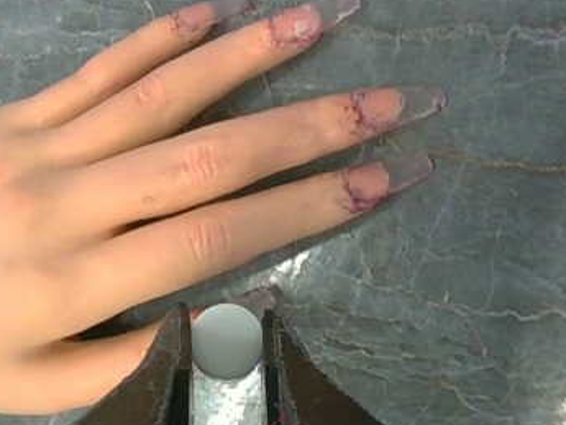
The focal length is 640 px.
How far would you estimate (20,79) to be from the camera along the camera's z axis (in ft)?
0.680

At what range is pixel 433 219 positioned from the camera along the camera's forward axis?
0.541 ft

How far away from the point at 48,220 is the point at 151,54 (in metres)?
0.053

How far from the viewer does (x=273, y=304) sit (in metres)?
0.176

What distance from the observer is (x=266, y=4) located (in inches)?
7.17

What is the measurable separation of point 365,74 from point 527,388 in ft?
0.290

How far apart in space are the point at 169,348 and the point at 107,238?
5.2 cm

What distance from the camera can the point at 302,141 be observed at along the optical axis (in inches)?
6.15

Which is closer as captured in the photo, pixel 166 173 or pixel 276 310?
pixel 166 173

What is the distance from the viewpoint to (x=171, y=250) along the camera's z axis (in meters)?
0.156

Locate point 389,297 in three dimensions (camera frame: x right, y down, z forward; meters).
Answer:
(0.027, 0.022, 0.167)

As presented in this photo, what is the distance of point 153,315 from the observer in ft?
0.610

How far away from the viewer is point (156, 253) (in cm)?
15.6

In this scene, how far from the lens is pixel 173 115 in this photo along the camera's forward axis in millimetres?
166

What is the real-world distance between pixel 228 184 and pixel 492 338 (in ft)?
0.246

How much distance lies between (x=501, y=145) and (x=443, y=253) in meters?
0.030

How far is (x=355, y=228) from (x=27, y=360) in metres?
0.094

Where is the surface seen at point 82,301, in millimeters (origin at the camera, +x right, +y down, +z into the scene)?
(-50, 22, 157)

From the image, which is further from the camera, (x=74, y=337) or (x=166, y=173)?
(x=74, y=337)

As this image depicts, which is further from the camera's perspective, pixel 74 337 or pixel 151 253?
pixel 74 337

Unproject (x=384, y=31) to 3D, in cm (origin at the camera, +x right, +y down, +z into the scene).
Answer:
(2.6, -4.7, 17.2)
